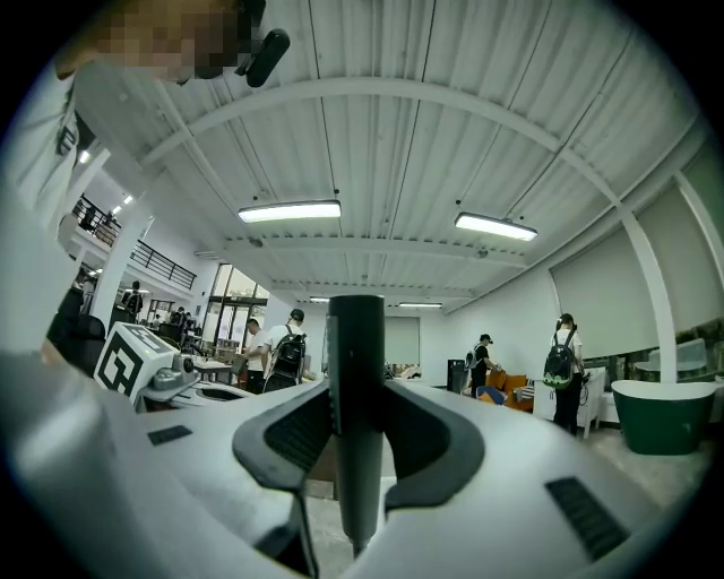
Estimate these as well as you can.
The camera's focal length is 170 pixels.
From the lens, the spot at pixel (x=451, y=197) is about 1643 mm away.
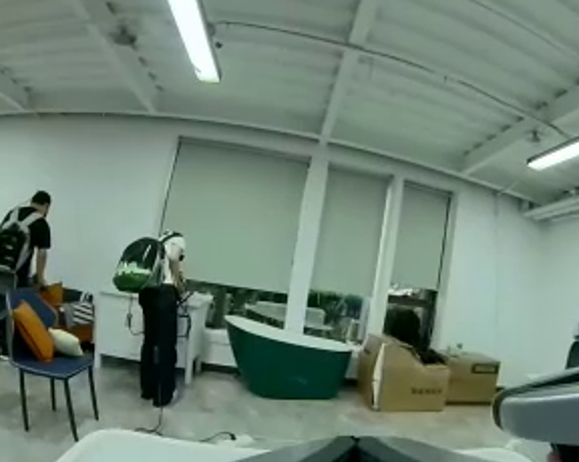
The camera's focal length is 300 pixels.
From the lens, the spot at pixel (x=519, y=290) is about 3235 mm away.
